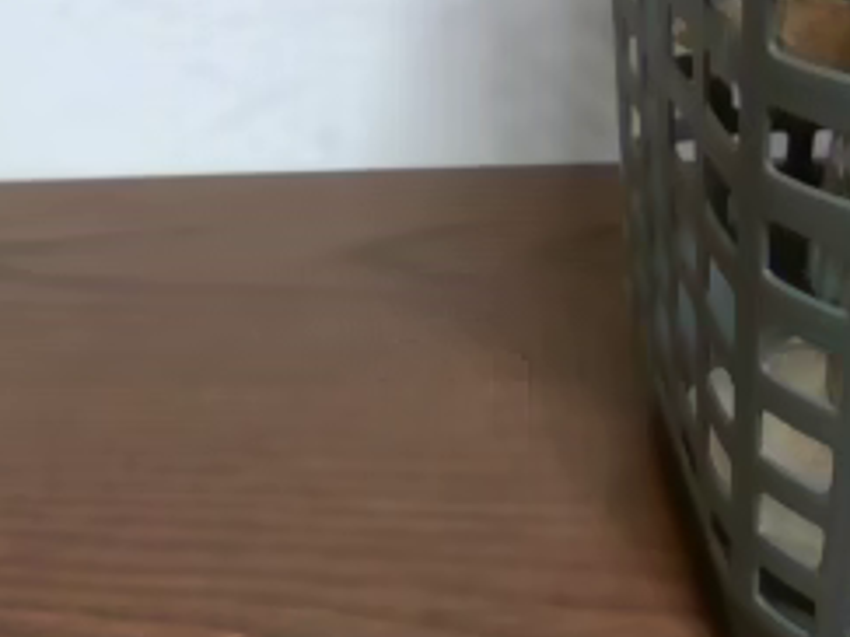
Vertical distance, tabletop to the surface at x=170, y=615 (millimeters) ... 0
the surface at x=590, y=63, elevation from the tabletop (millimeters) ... 55
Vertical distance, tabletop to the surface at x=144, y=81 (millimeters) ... 54
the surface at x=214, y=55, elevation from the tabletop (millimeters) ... 67
